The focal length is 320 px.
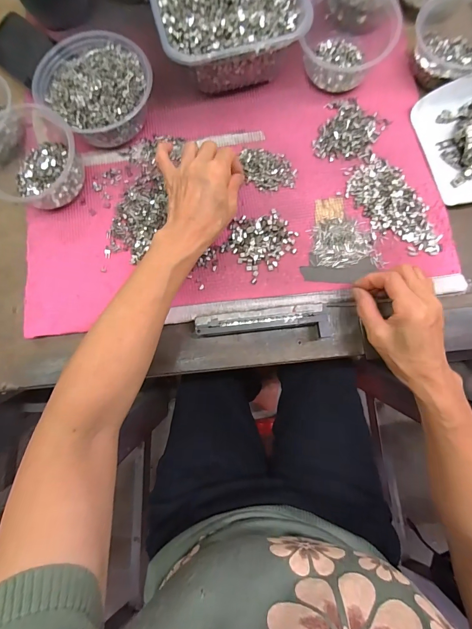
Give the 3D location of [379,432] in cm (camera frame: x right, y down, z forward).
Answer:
(38.8, 31.8, 86.2)

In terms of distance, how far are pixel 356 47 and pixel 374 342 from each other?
0.392 meters

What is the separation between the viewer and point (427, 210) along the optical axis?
1.284 ft

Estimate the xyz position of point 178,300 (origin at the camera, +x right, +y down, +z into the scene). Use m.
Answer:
(-0.068, -0.017, 0.380)

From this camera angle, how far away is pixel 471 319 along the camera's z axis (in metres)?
0.376

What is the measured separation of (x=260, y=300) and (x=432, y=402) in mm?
203

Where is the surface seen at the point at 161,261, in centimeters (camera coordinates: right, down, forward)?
(-7.3, -5.2, 31.2)

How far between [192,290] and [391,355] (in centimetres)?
22.7

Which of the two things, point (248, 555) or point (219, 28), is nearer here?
point (248, 555)

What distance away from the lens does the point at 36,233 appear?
15.78 inches

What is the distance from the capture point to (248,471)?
21.07 inches

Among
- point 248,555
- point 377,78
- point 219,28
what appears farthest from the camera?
point 377,78

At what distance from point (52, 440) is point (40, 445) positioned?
1.1 centimetres

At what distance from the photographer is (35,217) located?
40.3cm

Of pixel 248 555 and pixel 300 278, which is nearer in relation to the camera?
pixel 248 555

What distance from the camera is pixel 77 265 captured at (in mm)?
388

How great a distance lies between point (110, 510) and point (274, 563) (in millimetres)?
152

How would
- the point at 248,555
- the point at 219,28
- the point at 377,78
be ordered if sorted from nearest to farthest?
the point at 248,555
the point at 219,28
the point at 377,78

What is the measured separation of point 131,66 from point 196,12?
0.102 m

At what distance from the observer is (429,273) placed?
381 millimetres

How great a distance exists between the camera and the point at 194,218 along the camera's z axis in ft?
1.064

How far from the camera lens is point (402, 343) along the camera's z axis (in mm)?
305
